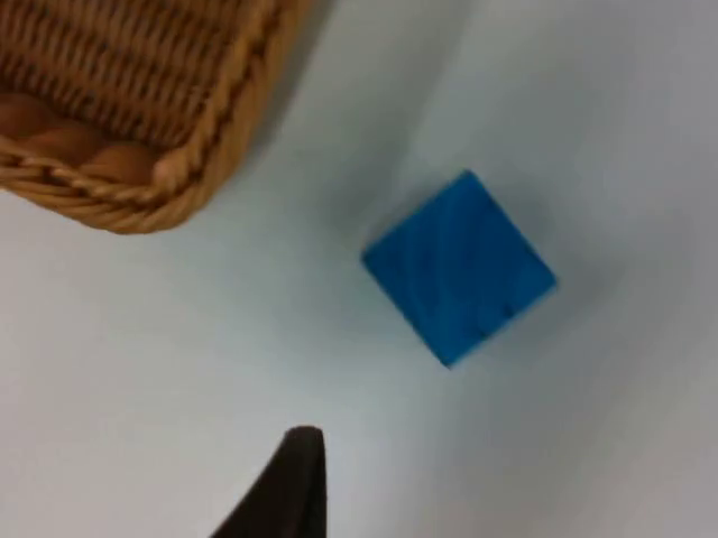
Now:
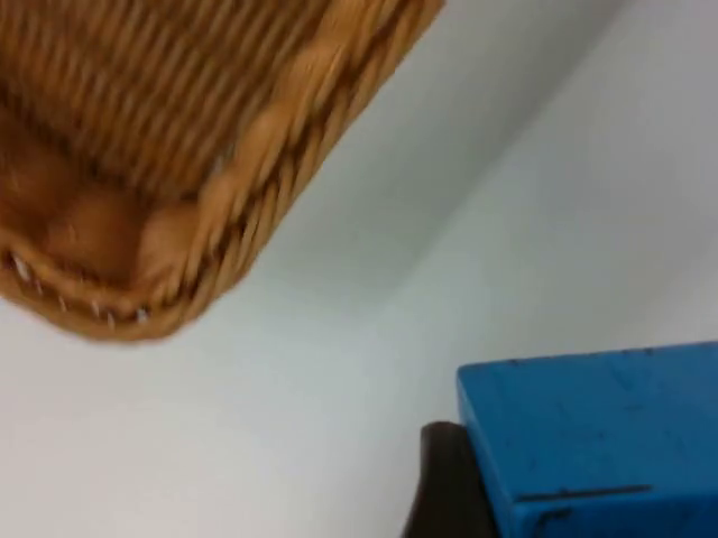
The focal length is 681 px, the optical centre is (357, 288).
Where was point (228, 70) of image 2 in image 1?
[201, 34]
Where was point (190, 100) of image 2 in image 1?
[175, 63]
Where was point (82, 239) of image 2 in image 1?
[105, 167]
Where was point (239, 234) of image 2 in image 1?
[229, 127]
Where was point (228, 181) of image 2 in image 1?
[213, 92]
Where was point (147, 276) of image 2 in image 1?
[161, 176]
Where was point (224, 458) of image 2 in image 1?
[255, 372]
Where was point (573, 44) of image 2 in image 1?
out of view
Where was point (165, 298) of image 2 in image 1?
[178, 186]
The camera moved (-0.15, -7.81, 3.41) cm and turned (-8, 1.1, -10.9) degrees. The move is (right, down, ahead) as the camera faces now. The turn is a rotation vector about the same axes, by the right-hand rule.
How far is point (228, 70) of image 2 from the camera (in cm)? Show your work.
Match in image 1: (201, 34)
Lens distortion: small
Without the rotation = (201, 34) rotated by (8, -1.1, 10.9) degrees = (240, -111)
Shift in y = -111 - 70 = -181 px
Pixels from centre = -111 - 288 = -399 px
Depth = (focal length * move down - pixels from centre * move ahead) / shift = (681 * (-7.81) - (-399) * 3.41) / (-181) = (-5318.61 - (-1360.59)) / (-181) = -3958.02 / (-181) = 21.9 cm
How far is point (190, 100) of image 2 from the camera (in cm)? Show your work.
Match in image 1: (175, 63)
Lens distortion: small
Without the rotation = (175, 63) rotated by (8, -1.1, 10.9) degrees = (208, -84)
Shift in y = -84 - 100 = -184 px
Pixels from centre = -84 - 288 = -372 px
Depth = (focal length * move down - pixels from centre * move ahead) / shift = (681 * (-7.81) - (-372) * 3.41) / (-184) = (-5318.61 - (-1268.52)) / (-184) = -4050.09 / (-184) = 22.0 cm
